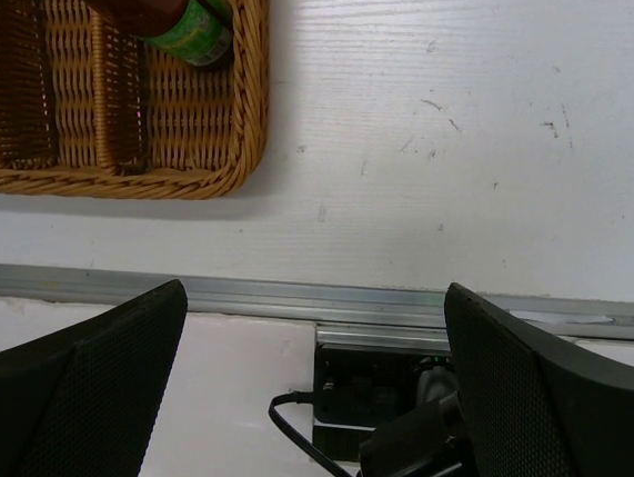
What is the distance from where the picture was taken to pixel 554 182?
0.31m

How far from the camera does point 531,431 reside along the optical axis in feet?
0.27

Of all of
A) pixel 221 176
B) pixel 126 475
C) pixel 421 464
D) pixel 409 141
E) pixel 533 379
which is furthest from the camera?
pixel 409 141

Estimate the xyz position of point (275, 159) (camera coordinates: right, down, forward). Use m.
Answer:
(-0.032, -0.061, 0.341)

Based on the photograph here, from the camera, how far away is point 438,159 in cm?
32.2

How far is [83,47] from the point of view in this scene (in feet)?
1.12

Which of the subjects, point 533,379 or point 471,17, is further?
point 471,17

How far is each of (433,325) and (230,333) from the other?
170 mm

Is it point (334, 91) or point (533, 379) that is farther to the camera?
point (334, 91)

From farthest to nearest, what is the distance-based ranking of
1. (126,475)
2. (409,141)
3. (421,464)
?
(409,141), (421,464), (126,475)

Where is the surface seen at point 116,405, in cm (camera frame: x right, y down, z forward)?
(-4.7, 3.9, 10.2)

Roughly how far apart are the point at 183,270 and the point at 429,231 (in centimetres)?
20.6

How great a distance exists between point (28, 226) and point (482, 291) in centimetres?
39.1

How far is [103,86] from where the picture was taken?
290 mm

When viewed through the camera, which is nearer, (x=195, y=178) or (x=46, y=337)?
(x=46, y=337)

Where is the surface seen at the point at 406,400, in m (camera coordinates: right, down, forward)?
(0.067, 0.121, 0.320)

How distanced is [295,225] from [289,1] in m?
0.17

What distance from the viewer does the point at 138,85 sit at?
0.33 meters

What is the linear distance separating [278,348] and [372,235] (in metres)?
0.12

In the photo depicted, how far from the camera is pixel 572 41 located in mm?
292

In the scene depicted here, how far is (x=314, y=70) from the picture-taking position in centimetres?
32.4

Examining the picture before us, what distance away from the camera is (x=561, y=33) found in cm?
29.3

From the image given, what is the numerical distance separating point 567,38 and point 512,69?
4.1 cm
